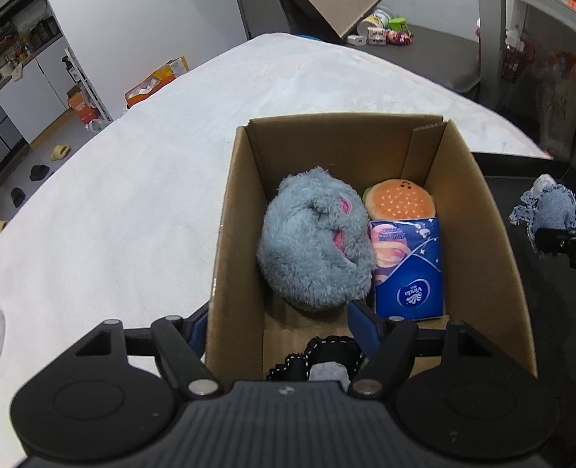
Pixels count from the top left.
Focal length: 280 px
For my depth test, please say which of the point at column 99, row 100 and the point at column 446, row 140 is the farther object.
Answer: the point at column 99, row 100
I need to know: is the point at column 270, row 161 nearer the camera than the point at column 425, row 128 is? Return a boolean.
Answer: false
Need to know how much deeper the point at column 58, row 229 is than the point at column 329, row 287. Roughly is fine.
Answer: 17 cm
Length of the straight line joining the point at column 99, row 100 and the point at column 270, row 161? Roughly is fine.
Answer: 139 cm
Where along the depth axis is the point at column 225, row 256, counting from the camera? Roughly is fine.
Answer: 14 cm
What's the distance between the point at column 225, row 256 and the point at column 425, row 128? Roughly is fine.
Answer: 16 cm
